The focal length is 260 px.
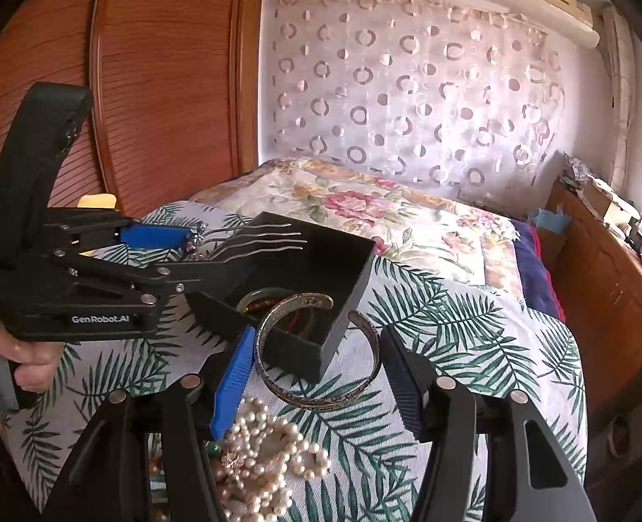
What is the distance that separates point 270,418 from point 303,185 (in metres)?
1.108

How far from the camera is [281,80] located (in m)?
1.767

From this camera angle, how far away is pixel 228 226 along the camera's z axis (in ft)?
1.174

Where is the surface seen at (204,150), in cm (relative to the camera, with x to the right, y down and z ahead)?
(-53.1, -50.8, 104.1)

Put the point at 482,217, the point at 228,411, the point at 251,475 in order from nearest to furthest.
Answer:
the point at 228,411, the point at 251,475, the point at 482,217

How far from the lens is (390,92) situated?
1549 millimetres

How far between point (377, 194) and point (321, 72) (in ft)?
4.073

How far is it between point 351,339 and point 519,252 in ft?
3.424

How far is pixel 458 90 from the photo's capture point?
1337 millimetres

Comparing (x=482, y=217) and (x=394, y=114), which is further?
(x=394, y=114)

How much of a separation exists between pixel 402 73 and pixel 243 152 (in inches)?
48.47

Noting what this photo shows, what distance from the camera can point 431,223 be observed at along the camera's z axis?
1.003 metres

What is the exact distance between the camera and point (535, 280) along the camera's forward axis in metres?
0.740

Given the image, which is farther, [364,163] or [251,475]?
[364,163]

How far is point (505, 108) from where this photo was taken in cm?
124.3

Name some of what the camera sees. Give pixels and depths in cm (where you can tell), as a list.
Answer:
- black box (350, 302): 19.4 cm
- comb (256, 242): 26.8 cm
- leaf-patterned tablecloth (426, 319): 24.2 cm
- bangle (268, 295)
- silver cuff bracelet (277, 387)

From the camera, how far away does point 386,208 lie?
1.069 meters

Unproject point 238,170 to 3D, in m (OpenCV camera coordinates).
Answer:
(-0.446, -0.488, 1.317)
